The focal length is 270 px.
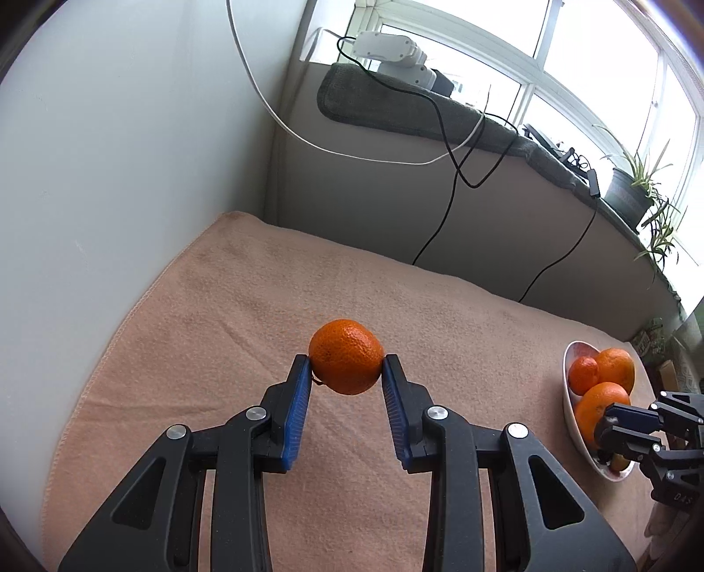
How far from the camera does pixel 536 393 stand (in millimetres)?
199

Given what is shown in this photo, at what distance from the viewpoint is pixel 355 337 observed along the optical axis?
115 mm

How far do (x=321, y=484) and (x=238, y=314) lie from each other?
0.128m

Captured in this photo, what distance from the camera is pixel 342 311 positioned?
0.711 ft

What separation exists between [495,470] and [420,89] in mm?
394

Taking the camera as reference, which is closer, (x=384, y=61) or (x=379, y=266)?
(x=379, y=266)

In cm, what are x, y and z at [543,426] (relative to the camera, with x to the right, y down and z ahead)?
(17.7, 11.9, 17.4)

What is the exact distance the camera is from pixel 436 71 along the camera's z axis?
28.8 cm

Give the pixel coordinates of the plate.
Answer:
(569, 404)

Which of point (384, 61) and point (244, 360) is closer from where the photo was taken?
point (244, 360)

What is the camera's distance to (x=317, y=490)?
117 mm

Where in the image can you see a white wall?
(110,176)

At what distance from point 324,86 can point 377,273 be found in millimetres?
259

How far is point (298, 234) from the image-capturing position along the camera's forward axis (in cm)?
27.7

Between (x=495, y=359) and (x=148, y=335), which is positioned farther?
(x=495, y=359)

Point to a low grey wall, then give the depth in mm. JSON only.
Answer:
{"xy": [436, 216], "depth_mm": 382}

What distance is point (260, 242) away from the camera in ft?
0.813

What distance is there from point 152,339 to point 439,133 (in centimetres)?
38.8

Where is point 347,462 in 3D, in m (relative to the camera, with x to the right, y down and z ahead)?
(0.001, 0.096, 0.133)

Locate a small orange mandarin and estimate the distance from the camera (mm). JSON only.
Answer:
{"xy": [345, 356], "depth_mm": 111}

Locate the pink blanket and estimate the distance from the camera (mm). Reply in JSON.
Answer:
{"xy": [264, 308], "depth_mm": 198}

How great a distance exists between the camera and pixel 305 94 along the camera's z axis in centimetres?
29.6
